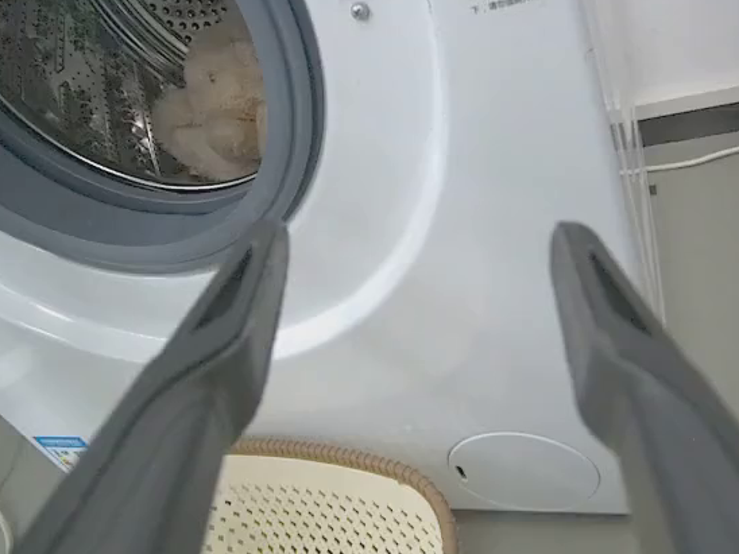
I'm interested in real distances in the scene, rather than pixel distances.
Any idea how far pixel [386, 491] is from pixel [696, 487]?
Approx. 449 millimetres.

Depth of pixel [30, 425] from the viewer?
Approx. 668 millimetres.

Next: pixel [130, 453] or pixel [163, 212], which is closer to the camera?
Pixel [130, 453].

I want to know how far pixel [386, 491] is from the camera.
Approx. 496 millimetres.

